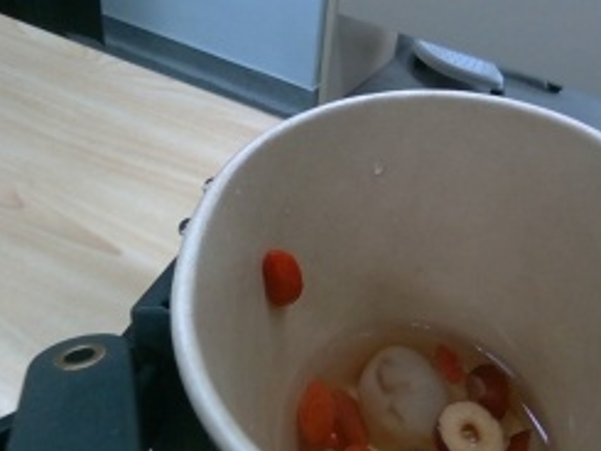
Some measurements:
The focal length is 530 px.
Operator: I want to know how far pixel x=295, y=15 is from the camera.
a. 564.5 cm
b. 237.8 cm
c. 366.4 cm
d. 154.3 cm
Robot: d
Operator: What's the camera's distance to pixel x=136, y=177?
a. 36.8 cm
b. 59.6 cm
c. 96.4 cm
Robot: a
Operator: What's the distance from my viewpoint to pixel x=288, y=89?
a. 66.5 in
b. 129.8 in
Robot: a
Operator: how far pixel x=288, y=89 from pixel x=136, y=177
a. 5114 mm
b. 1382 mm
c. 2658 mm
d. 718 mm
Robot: b
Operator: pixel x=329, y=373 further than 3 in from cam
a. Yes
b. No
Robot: a
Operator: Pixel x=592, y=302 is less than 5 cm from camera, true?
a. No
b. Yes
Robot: a
